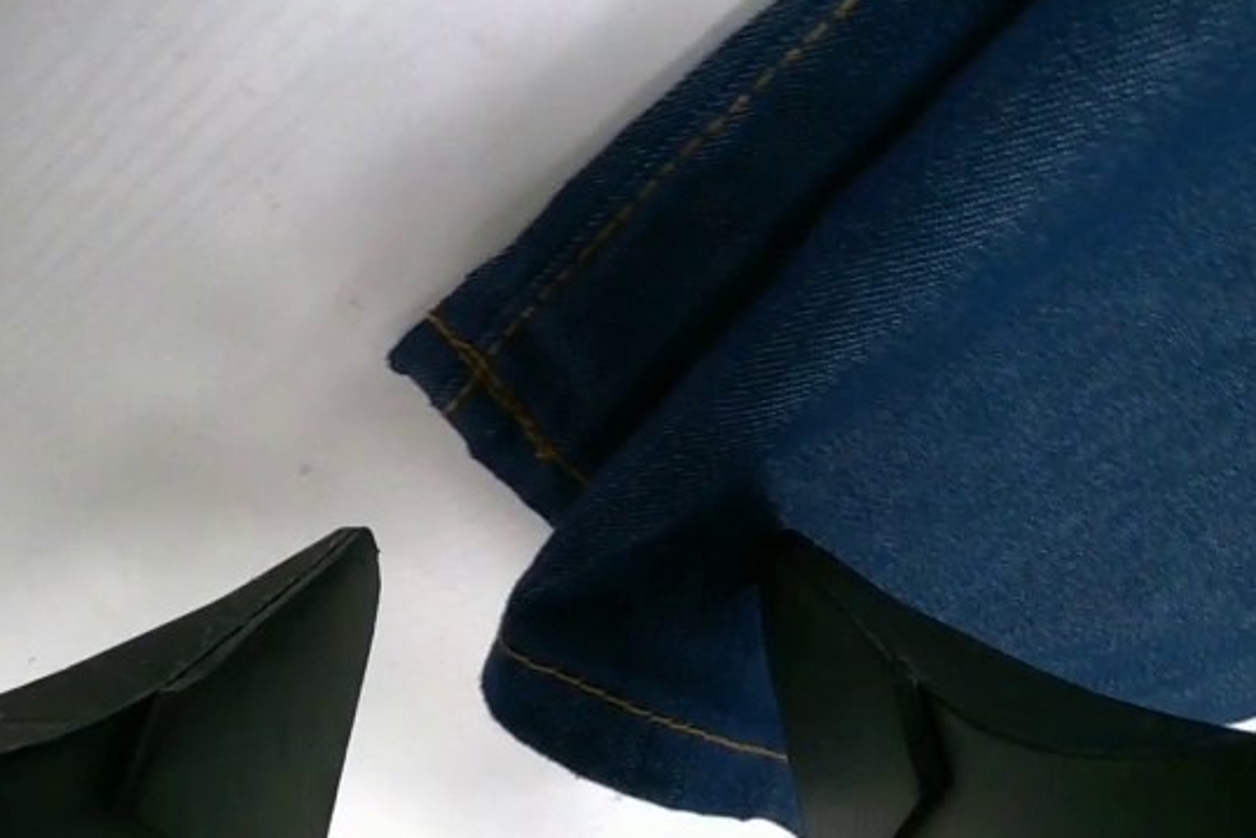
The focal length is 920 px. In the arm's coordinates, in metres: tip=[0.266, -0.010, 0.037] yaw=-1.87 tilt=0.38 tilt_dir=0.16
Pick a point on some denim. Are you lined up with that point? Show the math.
Denim: at (950, 289)
Going straight down, the gripper lands at: (560, 548)
Error right in the image ~ 0.054 m
Error up in the image ~ 0.044 m
Image right, in the arm's axes = (cos(yaw), sin(yaw)) = (cos(-1.87), sin(-1.87)) = (-0.295, -0.956)
Image up, in the arm's axes = (-sin(yaw), cos(yaw)) = (0.956, -0.295)
Move = error right * image right + error up * image up = 0.054 * (-0.295, -0.956) + 0.044 * (0.956, -0.295) = (0.026, -0.065) m
Target = tip + move = (0.266, -0.010) + (0.026, -0.065) = (0.292, -0.075) m
Distance to move = sqrt(0.026**2 + (-0.065)**2) = 0.070 m
Lined up (within 0.02 m)? 0.070 >= 0.02, so no
